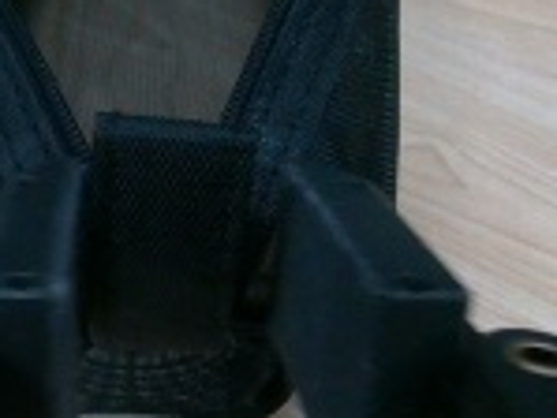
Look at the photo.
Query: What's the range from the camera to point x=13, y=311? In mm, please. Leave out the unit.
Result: 69
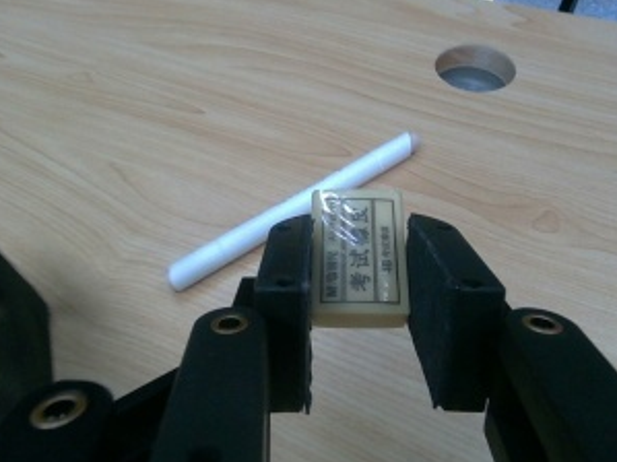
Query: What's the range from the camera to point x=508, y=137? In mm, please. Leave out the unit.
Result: 248
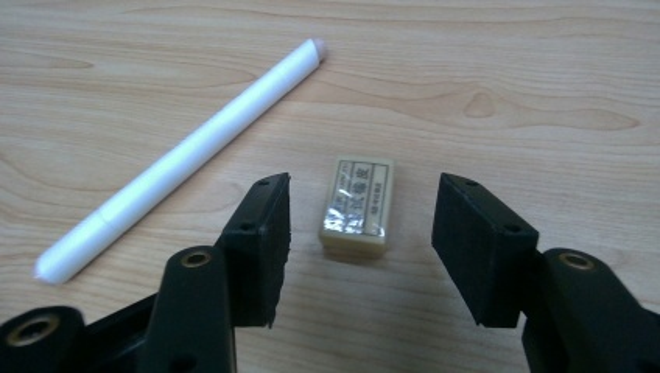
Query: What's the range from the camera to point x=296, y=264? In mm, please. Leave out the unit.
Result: 119
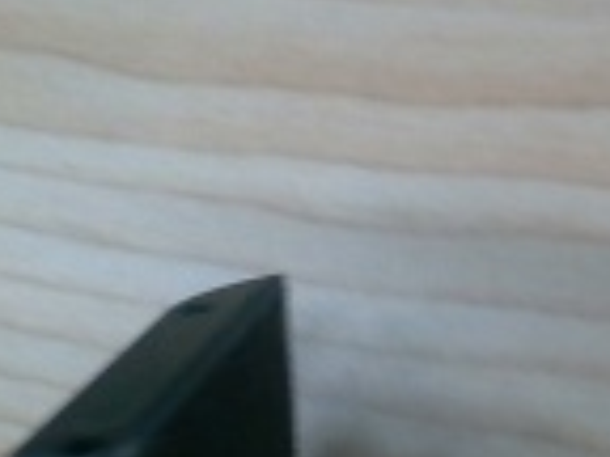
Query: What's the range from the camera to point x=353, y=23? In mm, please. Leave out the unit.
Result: 143
